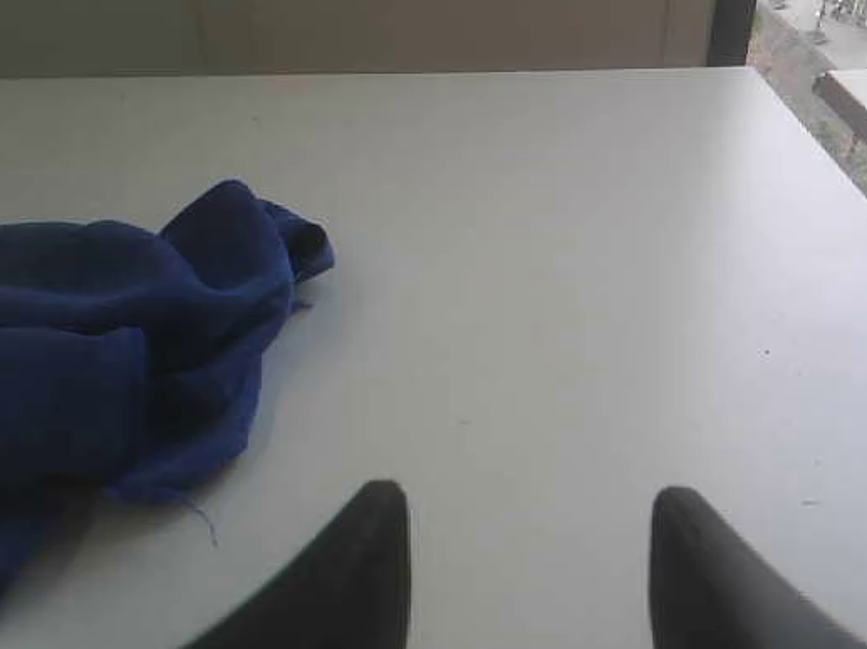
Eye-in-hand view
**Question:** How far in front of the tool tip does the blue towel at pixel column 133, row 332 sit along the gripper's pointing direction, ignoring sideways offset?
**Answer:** 20.1 cm

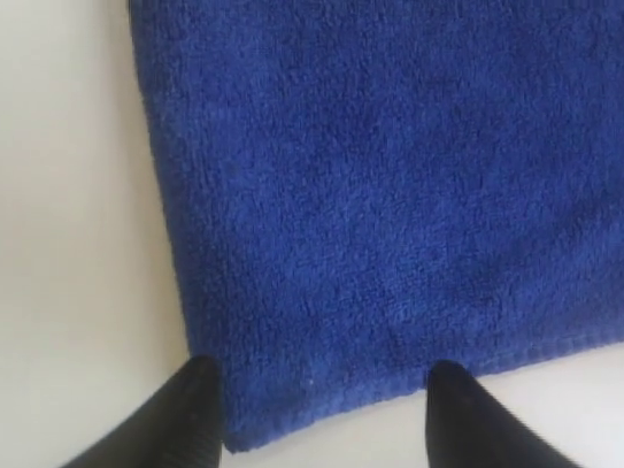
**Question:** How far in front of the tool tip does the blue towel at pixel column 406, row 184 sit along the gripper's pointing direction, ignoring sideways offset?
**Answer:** 4.9 cm

